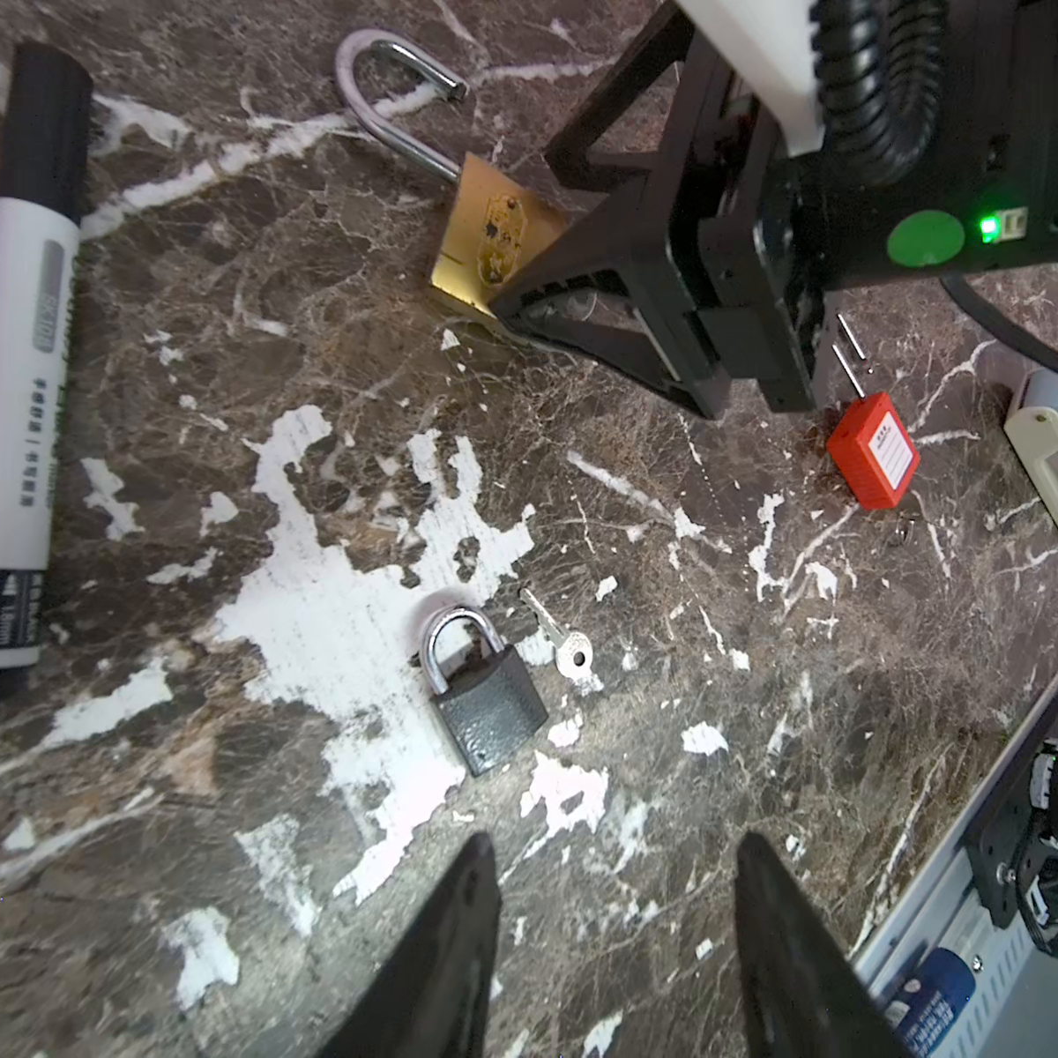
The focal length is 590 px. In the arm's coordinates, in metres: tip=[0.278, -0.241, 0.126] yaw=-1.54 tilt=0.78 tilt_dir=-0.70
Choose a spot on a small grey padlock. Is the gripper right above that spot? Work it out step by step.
Small grey padlock: at (490, 707)
Spot straight below the gripper: (402, 725)
Error right in the image ≈ 0.024 m
Error up in the image ≈ 0.005 m
Image right, in the arm's axes = (cos(yaw), sin(yaw)) = (cos(-1.54), sin(-1.54)) = (0.031, -1.000)
Image up, in the arm's axes = (-sin(yaw), cos(yaw)) = (1.000, 0.031)
Move = error right × image right + error up × image up = 0.024 × (0.031, -1.000) + 0.005 × (1.000, 0.031) = (0.006, -0.024) m
Target = tip + move = (0.278, -0.241) + (0.006, -0.024) = (0.284, -0.265) m
Distance to move = √(0.006² + (-0.024)²) = 0.025 m
Lined up (within 0.02 m)? 0.025 ≥ 0.02, so no
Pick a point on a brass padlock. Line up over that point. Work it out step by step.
Brass padlock: at (502, 226)
Spot straight below the gripper: (402, 725)
Error right in the image ≈ 0.023 m
Error up in the image ≈ 0.155 m
Image right, in the arm's axes = (cos(yaw), sin(yaw)) = (cos(-1.54), sin(-1.54)) = (0.031, -1.000)
Image up, in the arm's axes = (-sin(yaw), cos(yaw)) = (1.000, 0.031)
Move = error right × image right + error up × image up = 0.023 × (0.031, -1.000) + 0.155 × (1.000, 0.031) = (0.156, -0.018) m
Target = tip + move = (0.278, -0.241) + (0.156, -0.018) = (0.434, -0.259) m
Distance to move = √(0.156² + (-0.018)²) = 0.157 m
Lined up to begin with (within 0.02 m)? 0.157 ≥ 0.02, so no
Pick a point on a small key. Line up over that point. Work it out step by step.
Small key: at (573, 648)
Spot straight below the gripper: (402, 725)
Error right in the image ≈ 0.063 m
Error up in the image ≈ 0.020 m
Image right, in the arm's axes = (cos(yaw), sin(yaw)) = (cos(-1.54), sin(-1.54)) = (0.031, -1.000)
Image up, in the arm's axes = (-sin(yaw), cos(yaw)) = (1.000, 0.031)
Move = error right × image right + error up × image up = 0.063 × (0.031, -1.000) + 0.020 × (1.000, 0.031) = (0.022, -0.062) m
Target = tip + move = (0.278, -0.241) + (0.022, -0.062) = (0.300, -0.303) m
Distance to move = √(0.022² + (-0.062)²) = 0.066 m
Lined up to begin with (within 0.02 m)? 0.066 ≥ 0.02, so no
